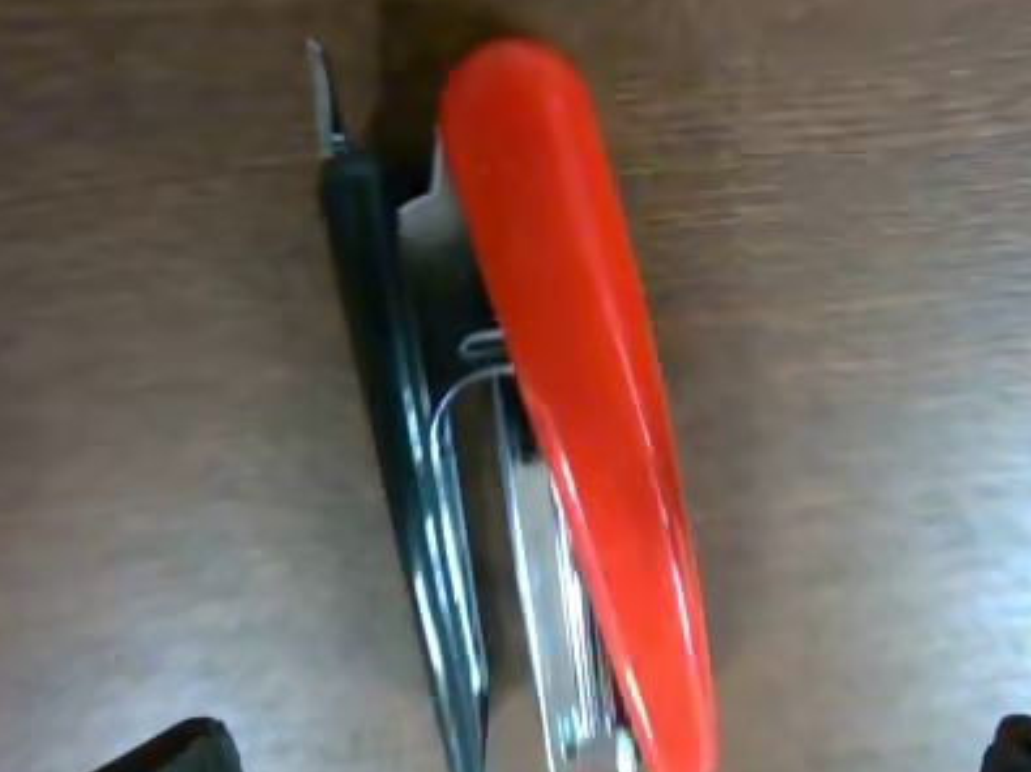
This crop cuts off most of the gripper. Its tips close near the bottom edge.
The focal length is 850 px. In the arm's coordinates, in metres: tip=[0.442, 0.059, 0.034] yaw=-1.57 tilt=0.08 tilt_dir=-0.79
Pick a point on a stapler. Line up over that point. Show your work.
Stapler: at (562, 379)
Spot straight below the gripper: (602, 669)
Gap right in the picture ≈ -0.005 m
Gap up in the picture ≈ 0.040 m
Picture right, in the arm's axes = (cos(yaw), sin(yaw)) = (cos(-1.57), sin(-1.57)) = (0.001, -1.000)
Picture up, in the arm's axes = (-sin(yaw), cos(yaw)) = (1.000, 0.001)
Move = gap right × picture right + gap up × picture up = -0.005 × (0.001, -1.000) + 0.040 × (1.000, 0.001) = (0.040, 0.005) m
Target = tip + move = (0.442, 0.059) + (0.040, 0.005) = (0.482, 0.064) m
Length of the move = √(0.040² + 0.005²) = 0.040 m
Lined up already (within 0.02 m)? 0.040 ≥ 0.02, so no
